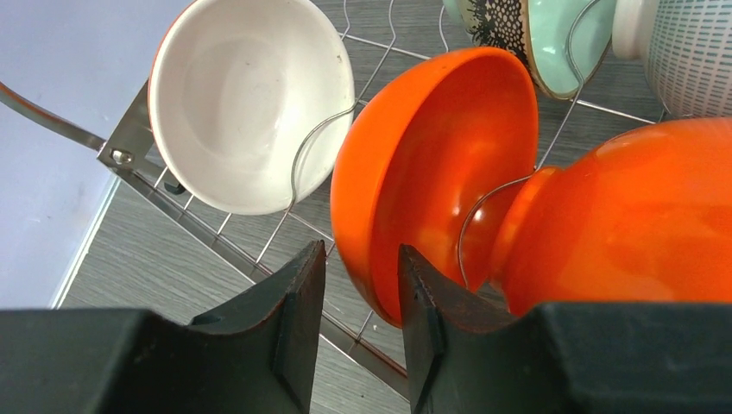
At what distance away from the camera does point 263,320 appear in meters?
0.069

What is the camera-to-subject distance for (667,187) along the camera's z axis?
0.296 feet

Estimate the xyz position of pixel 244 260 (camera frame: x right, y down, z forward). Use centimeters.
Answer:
(-9.2, 3.9, 28.3)

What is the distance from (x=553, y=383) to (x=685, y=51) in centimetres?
15.3

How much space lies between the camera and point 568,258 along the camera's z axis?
0.101 m

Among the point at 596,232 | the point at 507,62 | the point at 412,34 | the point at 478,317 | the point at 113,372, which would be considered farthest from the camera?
the point at 412,34

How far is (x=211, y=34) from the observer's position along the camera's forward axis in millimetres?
174

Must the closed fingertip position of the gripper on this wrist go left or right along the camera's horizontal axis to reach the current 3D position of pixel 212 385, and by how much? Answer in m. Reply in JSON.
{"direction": "left", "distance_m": 0.017}

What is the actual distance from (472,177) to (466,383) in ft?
0.427

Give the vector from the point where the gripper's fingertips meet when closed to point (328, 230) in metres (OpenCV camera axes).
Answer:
(-0.024, -0.003, 0.117)

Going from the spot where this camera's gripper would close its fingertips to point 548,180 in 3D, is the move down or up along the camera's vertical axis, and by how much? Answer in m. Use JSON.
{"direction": "up", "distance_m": 0.027}

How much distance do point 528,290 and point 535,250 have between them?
1.2 cm

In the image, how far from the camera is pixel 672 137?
0.100m

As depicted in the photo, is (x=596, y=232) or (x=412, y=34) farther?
(x=412, y=34)

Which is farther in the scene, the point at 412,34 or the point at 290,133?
the point at 412,34

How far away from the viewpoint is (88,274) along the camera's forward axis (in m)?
0.337

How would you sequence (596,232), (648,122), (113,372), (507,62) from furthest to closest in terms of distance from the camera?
(648,122)
(507,62)
(596,232)
(113,372)

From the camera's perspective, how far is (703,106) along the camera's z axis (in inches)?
5.27

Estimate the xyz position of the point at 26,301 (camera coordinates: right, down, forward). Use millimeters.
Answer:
(-352, 96, 383)

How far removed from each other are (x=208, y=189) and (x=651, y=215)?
18.2cm

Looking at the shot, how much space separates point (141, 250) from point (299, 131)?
195 mm

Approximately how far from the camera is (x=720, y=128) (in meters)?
0.095

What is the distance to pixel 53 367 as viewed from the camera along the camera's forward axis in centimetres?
3.1

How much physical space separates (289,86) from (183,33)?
0.290 feet

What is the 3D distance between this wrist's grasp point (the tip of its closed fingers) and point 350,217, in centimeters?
2.9

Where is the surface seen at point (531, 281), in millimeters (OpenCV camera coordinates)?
(50, 22, 111)

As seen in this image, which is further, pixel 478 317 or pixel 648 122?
pixel 648 122
